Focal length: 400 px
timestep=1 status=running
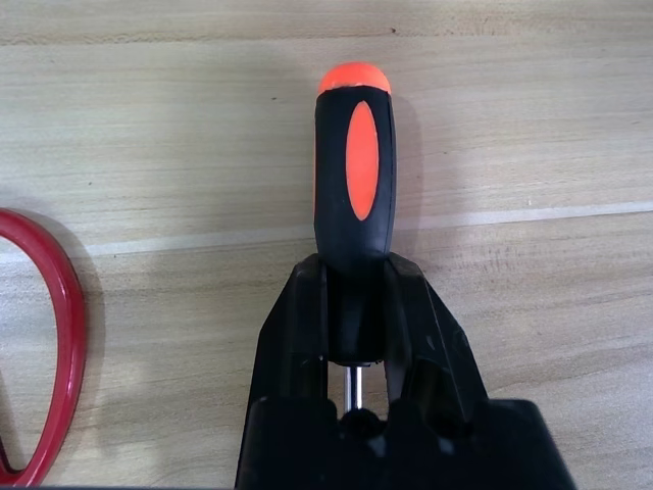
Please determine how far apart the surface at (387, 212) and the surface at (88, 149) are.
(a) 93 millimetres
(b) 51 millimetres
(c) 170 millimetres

(a)

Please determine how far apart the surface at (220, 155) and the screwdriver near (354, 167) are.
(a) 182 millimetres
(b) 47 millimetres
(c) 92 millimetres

(b)

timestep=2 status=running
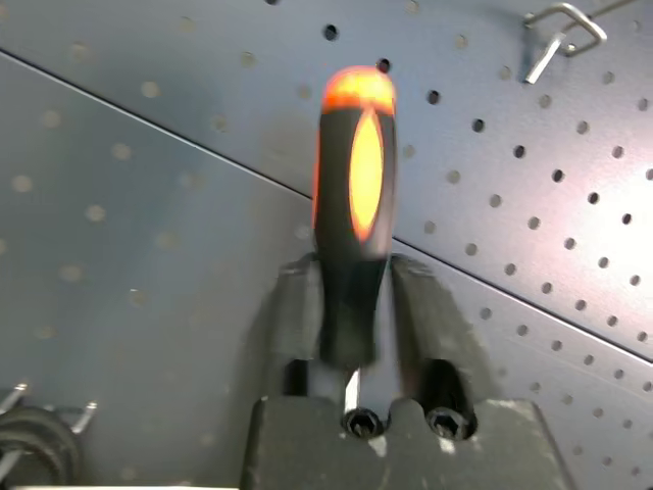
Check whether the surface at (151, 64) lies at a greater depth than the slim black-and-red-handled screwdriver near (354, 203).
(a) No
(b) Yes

(b)

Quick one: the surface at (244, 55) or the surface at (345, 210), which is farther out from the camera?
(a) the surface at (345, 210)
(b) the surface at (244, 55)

(b)

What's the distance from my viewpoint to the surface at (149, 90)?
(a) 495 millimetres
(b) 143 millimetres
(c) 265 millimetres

(b)

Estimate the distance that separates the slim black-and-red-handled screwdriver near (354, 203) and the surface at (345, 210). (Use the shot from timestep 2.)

3 millimetres

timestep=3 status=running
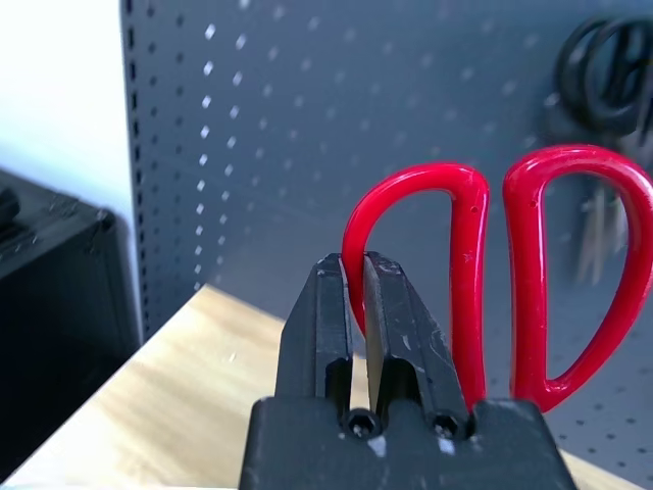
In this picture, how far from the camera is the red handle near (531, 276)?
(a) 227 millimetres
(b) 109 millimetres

(b)

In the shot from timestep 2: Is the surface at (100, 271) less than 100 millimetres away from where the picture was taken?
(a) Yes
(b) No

(b)

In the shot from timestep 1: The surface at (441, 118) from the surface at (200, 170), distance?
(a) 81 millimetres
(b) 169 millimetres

(a)

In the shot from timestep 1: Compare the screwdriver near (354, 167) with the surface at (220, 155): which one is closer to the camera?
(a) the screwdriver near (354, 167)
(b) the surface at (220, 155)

(a)

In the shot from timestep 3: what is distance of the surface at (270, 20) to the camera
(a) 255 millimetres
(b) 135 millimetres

(a)

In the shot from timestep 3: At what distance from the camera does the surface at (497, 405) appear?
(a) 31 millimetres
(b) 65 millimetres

(b)

